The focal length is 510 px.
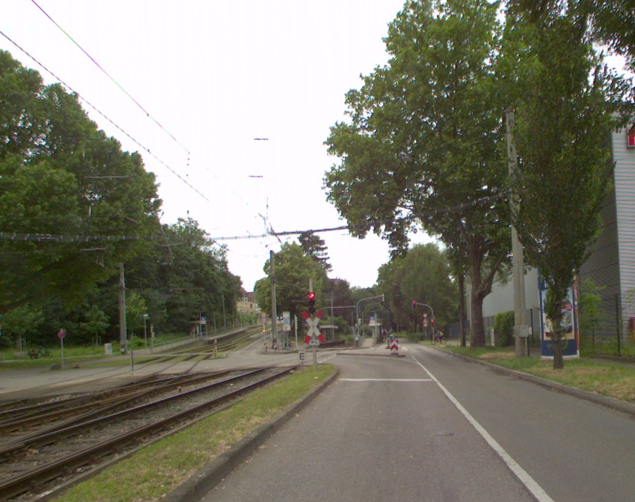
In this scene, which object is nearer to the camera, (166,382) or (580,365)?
(580,365)

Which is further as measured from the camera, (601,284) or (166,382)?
(601,284)

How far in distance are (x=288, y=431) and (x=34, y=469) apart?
3.19m

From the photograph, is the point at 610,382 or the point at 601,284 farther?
the point at 601,284

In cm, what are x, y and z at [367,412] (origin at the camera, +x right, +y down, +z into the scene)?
(96, 299, 920)

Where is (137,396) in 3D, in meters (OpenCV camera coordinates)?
(-5.21, 4.27, 15.36)

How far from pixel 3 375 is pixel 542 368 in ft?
64.8

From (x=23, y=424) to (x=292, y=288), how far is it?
60.8 meters

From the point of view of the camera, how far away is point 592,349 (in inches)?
840

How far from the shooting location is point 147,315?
7224cm

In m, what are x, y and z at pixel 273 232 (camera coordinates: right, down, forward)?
(-1.76, -0.70, 23.13)

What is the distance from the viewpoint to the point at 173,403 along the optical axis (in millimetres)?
13383

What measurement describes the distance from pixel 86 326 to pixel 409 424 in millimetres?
61192

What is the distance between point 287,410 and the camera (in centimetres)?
868

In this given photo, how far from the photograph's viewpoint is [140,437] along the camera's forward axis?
8.51 m

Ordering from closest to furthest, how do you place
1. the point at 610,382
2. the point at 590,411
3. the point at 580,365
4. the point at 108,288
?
the point at 590,411
the point at 610,382
the point at 580,365
the point at 108,288

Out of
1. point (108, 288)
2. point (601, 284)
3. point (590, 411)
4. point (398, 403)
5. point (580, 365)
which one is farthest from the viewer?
point (108, 288)

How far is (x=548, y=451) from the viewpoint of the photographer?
575 cm

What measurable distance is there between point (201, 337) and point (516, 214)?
233 feet

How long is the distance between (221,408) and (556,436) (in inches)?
255

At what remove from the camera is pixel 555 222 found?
1435 centimetres

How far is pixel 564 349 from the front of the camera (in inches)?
574

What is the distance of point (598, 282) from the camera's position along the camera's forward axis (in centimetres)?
2729
